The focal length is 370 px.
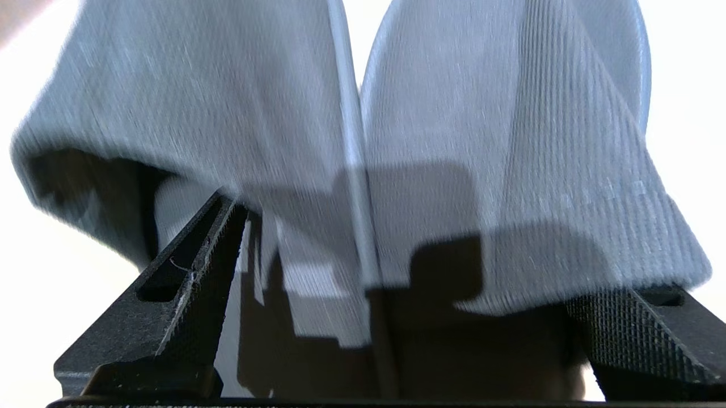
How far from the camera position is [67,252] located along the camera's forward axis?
0.155 m

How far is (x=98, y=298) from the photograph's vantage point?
0.153 m

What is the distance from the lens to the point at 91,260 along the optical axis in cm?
15.4

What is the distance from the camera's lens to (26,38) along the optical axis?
6.32 inches

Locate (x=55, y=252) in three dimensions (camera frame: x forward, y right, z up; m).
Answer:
(0.155, -0.132, -0.020)

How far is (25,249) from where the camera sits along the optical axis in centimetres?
15.7

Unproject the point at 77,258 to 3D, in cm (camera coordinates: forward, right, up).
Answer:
(15.4, -12.2, -2.2)

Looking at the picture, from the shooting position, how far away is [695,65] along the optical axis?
0.449 feet

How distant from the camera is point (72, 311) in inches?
6.05

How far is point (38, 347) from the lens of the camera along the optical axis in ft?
0.506

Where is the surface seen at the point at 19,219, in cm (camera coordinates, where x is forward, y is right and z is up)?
(15.7, -14.9, -0.6)

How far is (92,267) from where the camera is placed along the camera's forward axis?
154mm
